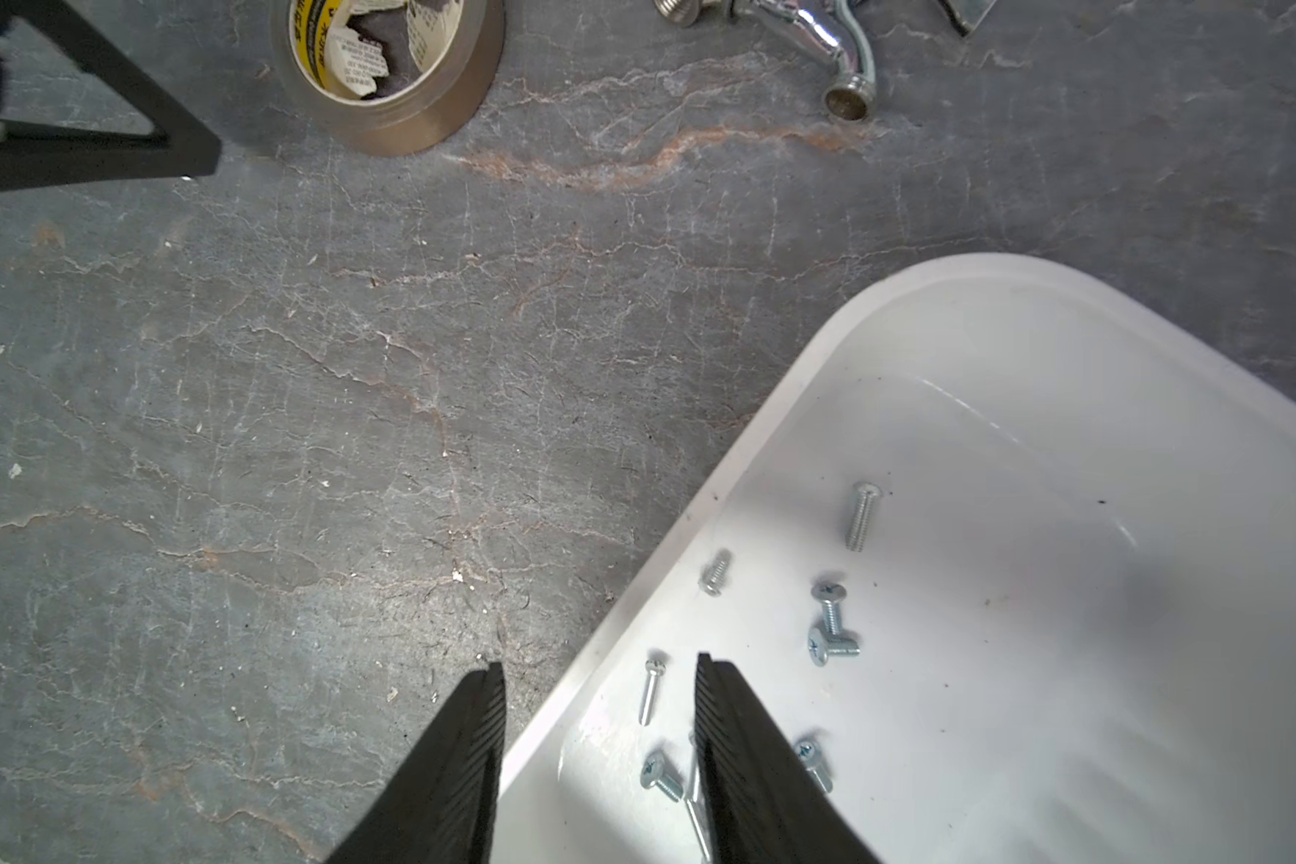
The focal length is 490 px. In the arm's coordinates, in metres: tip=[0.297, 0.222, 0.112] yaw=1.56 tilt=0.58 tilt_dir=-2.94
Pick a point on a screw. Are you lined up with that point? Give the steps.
Screw: at (867, 490)
Going straight down, the gripper lands at: (620, 649)
Error right in the image ≈ 0.084 m
Error up in the image ≈ 0.038 m
Image right, in the arm's axes = (cos(yaw), sin(yaw)) = (cos(1.56), sin(1.56)) = (0.011, 1.000)
Image up, in the arm's axes = (-sin(yaw), cos(yaw)) = (-1.000, 0.011)
Move = error right × image right + error up × image up = 0.084 × (0.011, 1.000) + 0.038 × (-1.000, 0.011) = (-0.037, 0.084) m
Goal = tip + move = (0.297, 0.222) + (-0.037, 0.084) = (0.260, 0.306) m
Length of the move = √((-0.037)² + 0.084²) = 0.092 m
Lined up (within 0.02 m)? 0.092 ≥ 0.02, so no
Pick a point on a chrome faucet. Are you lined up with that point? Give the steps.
Chrome faucet: at (842, 38)
Going straight down, the gripper lands at: (620, 649)
Error right in the image ≈ 0.077 m
Error up in the image ≈ 0.190 m
Image right, in the arm's axes = (cos(yaw), sin(yaw)) = (cos(1.56), sin(1.56)) = (0.011, 1.000)
Image up, in the arm's axes = (-sin(yaw), cos(yaw)) = (-1.000, 0.011)
Move = error right × image right + error up × image up = 0.077 × (0.011, 1.000) + 0.190 × (-1.000, 0.011) = (-0.189, 0.079) m
Goal = tip + move = (0.297, 0.222) + (-0.189, 0.079) = (0.108, 0.301) m
Length of the move = √((-0.189)² + 0.079²) = 0.205 m
Lined up (within 0.02 m)? 0.205 ≥ 0.02, so no
